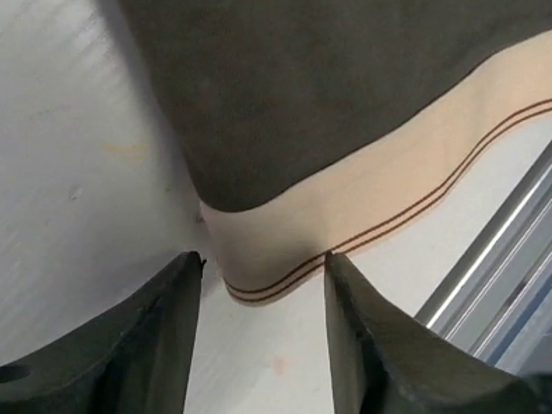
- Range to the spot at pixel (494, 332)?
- 26.4cm
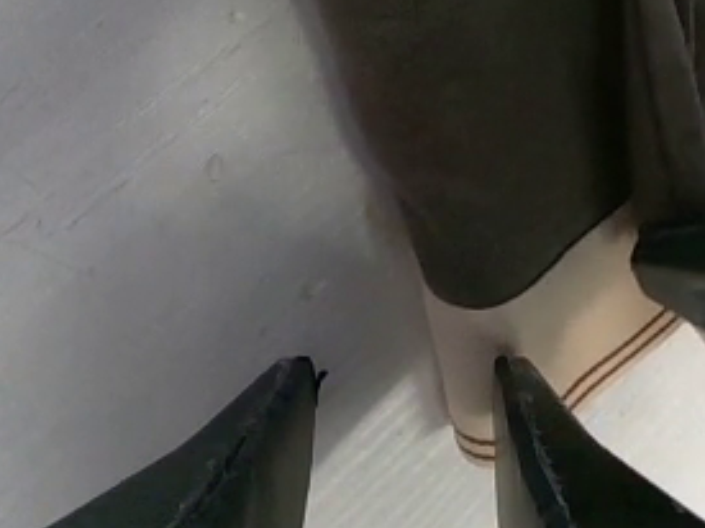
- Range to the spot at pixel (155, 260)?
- 13.7cm
